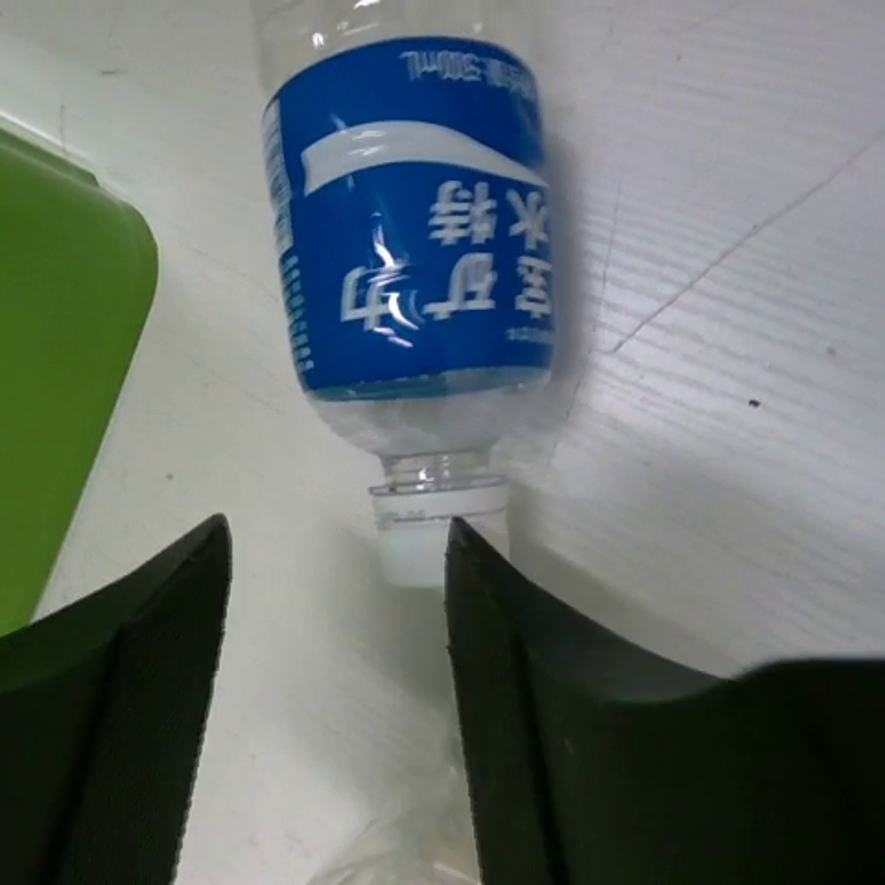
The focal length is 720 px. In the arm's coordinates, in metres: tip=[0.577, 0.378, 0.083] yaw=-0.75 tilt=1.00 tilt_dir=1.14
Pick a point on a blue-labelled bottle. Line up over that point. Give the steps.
Blue-labelled bottle: pixel (406, 161)
Where the gripper would land: (373, 529)
Error right in the picture ~ 0.015 m
Error up in the picture ~ 0.074 m
Picture right, in the arm's axes = (cos(yaw), sin(yaw)) = (cos(-0.75), sin(-0.75)) = (0.732, -0.682)
Picture up, in the arm's axes = (-sin(yaw), cos(yaw)) = (0.682, 0.732)
Move = error right * picture right + error up * picture up = 0.015 * (0.732, -0.682) + 0.074 * (0.682, 0.732) = (0.061, 0.044) m
Target = tip + move = (0.577, 0.378) + (0.061, 0.044) = (0.638, 0.422) m
Distance to move = sqrt(0.061**2 + 0.044**2) = 0.075 m
Lined up before the move (within 0.02 m)? 0.075 >= 0.02, so no
